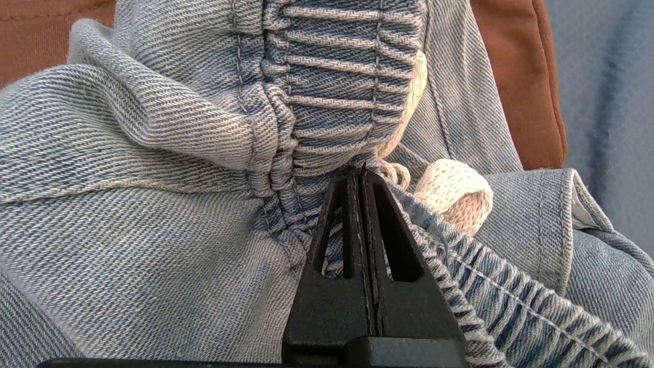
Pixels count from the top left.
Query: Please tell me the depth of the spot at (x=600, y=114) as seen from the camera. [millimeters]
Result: Somewhere near 219 millimeters.
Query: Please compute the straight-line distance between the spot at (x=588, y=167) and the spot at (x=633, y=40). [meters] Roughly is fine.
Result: It comes to 0.10 meters.
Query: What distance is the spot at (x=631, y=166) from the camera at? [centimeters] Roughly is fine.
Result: Roughly 23 centimeters.
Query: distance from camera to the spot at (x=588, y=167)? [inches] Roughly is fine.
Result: It's 8 inches away.
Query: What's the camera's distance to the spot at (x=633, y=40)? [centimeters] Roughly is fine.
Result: The camera is 23 centimeters from the spot at (x=633, y=40).
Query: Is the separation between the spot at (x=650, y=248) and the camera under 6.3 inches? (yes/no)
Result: no
